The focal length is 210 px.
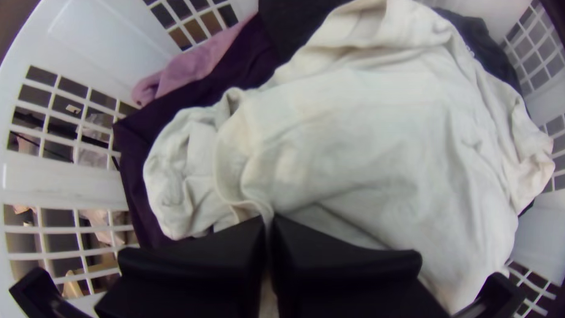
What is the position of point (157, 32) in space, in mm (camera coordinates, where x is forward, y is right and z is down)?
(174, -136, -144)

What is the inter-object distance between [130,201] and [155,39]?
180 mm

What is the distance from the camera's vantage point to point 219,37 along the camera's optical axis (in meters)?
0.20

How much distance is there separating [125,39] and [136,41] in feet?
0.05

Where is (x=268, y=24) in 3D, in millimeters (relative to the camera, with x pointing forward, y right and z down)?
(156, -10, -117)

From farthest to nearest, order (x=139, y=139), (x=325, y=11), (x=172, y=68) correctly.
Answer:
1. (x=172, y=68)
2. (x=139, y=139)
3. (x=325, y=11)

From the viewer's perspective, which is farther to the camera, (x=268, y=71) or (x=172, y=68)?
(x=172, y=68)

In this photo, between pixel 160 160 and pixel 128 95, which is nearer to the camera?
pixel 160 160

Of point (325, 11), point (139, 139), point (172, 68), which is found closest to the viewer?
point (325, 11)

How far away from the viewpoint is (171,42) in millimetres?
195

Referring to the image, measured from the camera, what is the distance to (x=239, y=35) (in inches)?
7.17

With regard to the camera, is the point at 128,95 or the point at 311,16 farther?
the point at 128,95

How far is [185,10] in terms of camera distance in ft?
0.55

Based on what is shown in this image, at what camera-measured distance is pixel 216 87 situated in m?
0.19

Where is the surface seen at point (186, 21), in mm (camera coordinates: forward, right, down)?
(179, -102, -154)

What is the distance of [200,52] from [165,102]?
0.244ft

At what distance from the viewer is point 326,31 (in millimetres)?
117

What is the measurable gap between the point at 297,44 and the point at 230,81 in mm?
71

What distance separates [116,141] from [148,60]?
100mm

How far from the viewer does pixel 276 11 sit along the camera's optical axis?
0.15m

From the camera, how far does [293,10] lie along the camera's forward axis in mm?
144

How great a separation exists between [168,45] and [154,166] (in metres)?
0.16

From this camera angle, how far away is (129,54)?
166 millimetres
